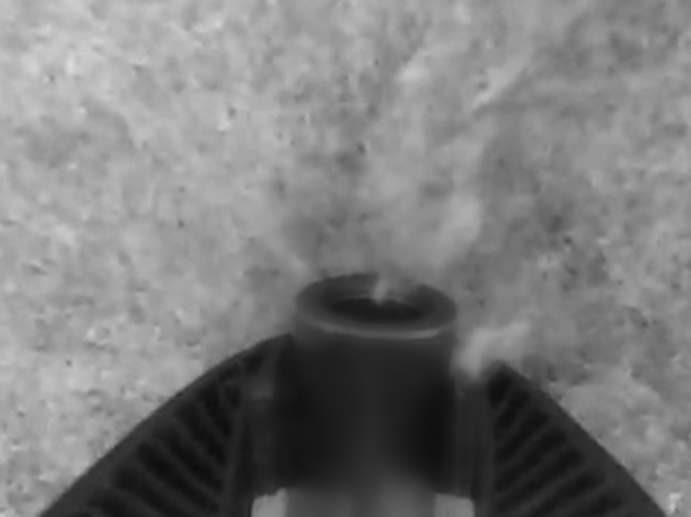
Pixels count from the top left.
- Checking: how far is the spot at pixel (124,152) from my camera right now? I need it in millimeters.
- 128mm
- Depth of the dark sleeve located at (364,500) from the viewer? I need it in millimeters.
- 118mm
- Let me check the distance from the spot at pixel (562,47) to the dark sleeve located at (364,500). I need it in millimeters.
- 60mm
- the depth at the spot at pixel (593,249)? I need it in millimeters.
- 128mm
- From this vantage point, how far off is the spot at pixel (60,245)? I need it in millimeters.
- 132mm
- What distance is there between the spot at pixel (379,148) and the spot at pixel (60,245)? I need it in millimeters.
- 43mm
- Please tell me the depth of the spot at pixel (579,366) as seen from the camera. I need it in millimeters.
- 132mm
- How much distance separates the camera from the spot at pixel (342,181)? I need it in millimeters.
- 127mm
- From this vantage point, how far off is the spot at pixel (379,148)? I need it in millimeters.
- 126mm
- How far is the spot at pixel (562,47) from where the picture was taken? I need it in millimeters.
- 121mm
